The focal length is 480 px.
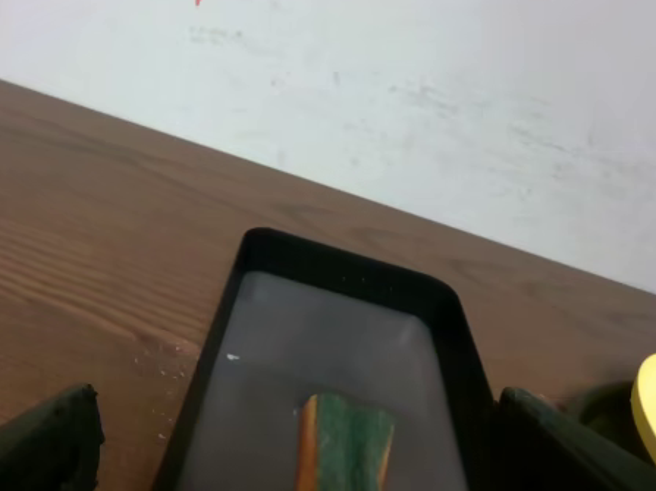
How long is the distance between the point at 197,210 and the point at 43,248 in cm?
15.3

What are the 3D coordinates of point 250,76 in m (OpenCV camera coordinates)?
(-0.092, -0.200, 0.558)

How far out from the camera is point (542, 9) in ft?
1.669

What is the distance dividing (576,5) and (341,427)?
0.491 meters

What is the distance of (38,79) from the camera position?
57.4 cm

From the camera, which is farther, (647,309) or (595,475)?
(647,309)

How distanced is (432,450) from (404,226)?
0.316 metres

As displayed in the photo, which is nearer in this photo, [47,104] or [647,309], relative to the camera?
[47,104]

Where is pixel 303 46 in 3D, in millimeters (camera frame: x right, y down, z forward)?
(-29, -226, 538)

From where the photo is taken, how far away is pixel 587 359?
18.64 inches

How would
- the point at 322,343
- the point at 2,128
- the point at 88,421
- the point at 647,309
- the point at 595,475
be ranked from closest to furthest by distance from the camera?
1. the point at 595,475
2. the point at 88,421
3. the point at 322,343
4. the point at 2,128
5. the point at 647,309

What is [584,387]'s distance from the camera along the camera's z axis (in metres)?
0.435

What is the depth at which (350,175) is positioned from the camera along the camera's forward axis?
611mm

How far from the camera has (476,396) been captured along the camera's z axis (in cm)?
33.7

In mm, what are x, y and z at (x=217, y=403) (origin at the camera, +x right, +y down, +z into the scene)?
(-68, 98, 291)

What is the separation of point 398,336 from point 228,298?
0.489 feet

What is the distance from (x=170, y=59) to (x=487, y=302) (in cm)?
45.1

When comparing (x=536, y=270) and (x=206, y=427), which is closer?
(x=206, y=427)

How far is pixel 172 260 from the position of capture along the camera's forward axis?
393 mm

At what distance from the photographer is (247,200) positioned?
0.522 metres

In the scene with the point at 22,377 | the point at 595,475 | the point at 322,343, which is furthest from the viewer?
the point at 322,343

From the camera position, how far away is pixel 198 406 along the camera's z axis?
0.282m

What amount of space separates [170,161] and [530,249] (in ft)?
1.549
